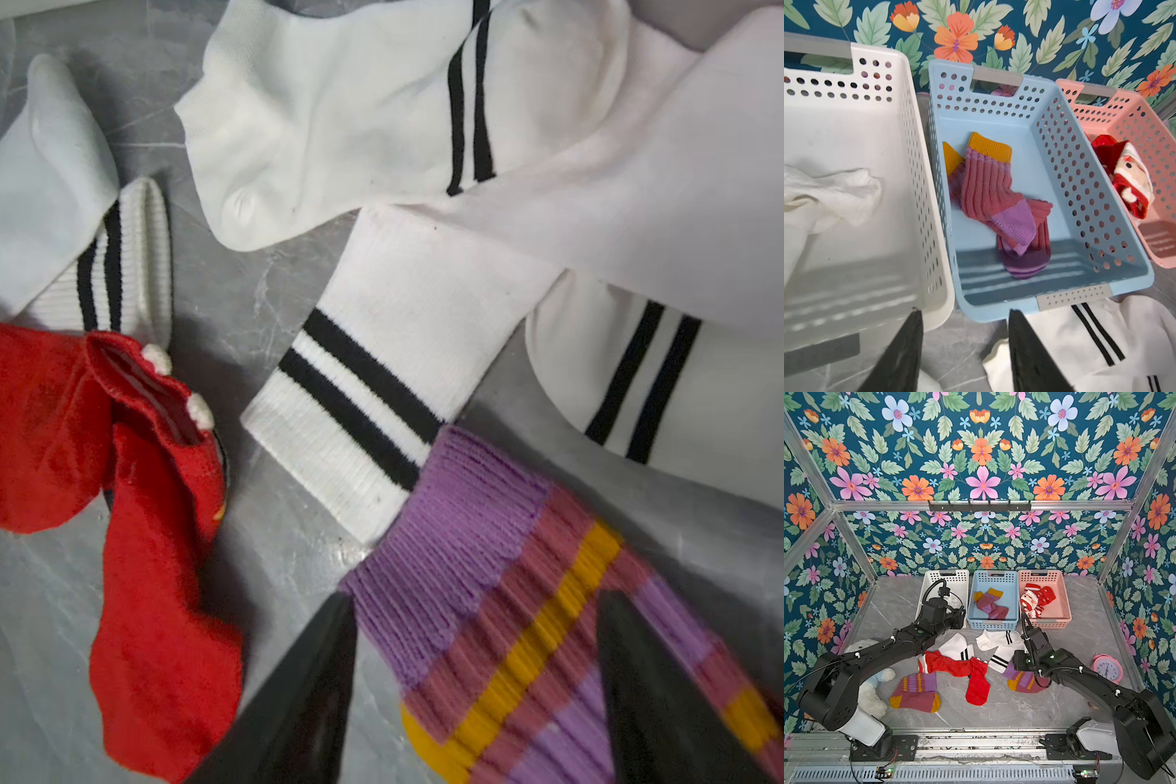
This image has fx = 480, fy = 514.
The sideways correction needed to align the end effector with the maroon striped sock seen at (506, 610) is 1.3 centimeters right.
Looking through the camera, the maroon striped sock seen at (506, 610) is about 15.1 centimeters away.
